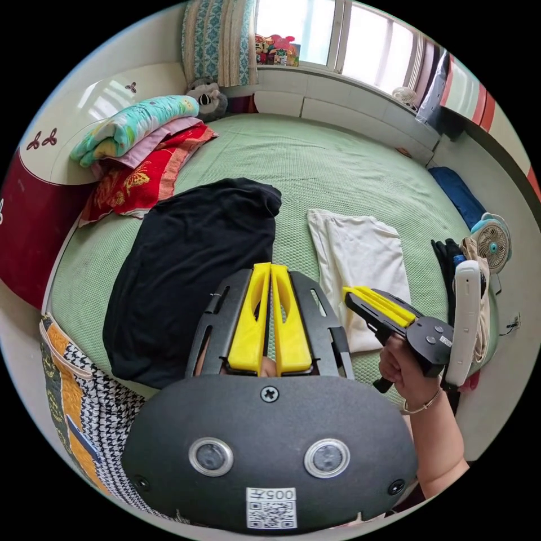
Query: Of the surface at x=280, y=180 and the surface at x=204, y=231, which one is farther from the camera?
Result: The surface at x=280, y=180.
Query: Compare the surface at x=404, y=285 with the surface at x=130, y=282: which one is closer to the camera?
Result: The surface at x=130, y=282.
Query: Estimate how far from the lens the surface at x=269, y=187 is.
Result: 308 millimeters.
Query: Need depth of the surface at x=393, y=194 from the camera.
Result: 481 millimeters.
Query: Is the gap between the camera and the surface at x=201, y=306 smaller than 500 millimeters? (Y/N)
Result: Y.
